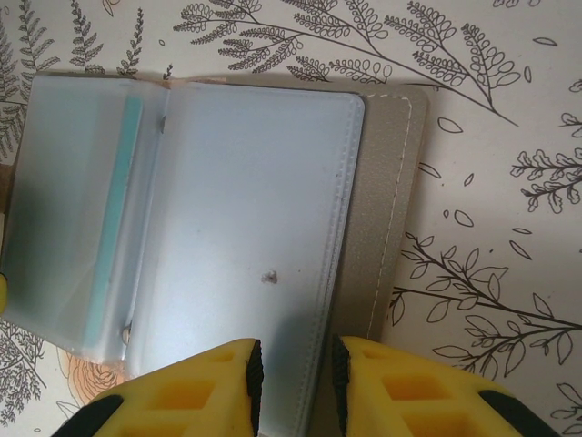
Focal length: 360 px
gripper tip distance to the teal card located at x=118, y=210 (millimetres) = 74
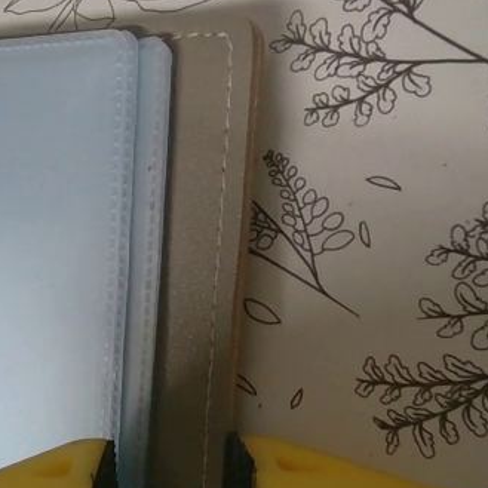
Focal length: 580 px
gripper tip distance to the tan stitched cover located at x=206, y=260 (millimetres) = 33
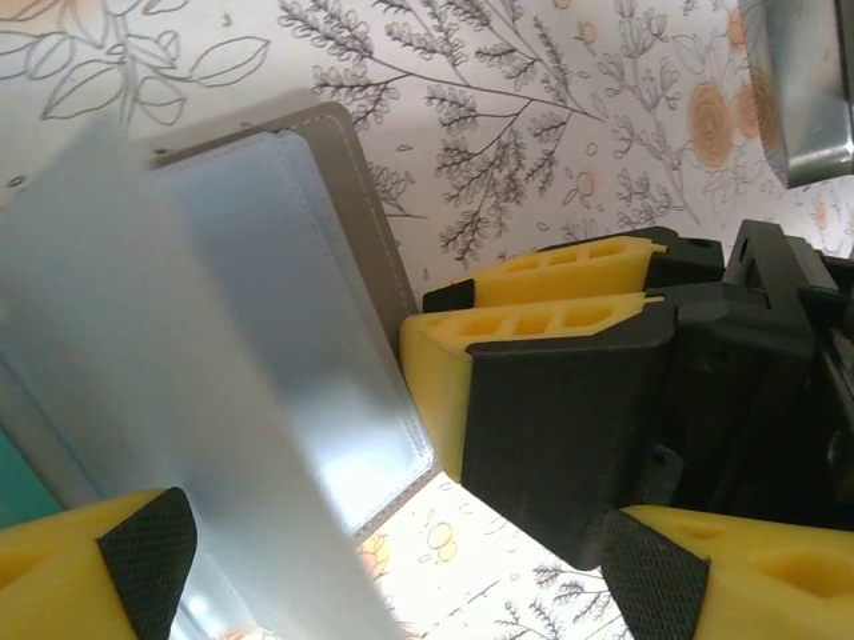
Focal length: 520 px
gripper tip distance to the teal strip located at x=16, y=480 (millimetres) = 81
